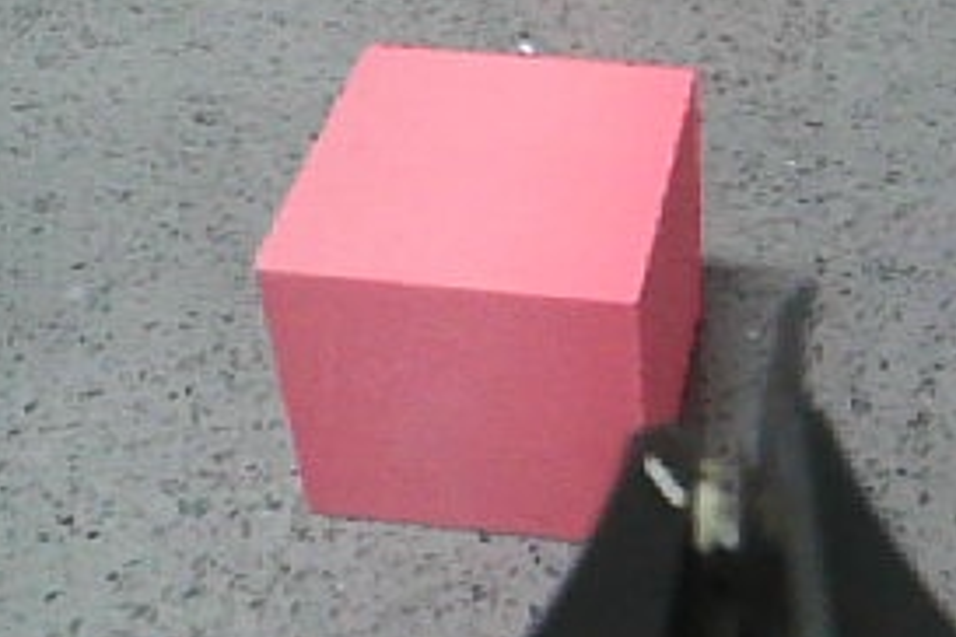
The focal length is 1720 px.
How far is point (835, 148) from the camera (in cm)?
38.4
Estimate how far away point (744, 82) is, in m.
0.403
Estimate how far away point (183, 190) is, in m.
0.376
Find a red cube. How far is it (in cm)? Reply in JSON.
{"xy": [481, 260], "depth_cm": 27.0}
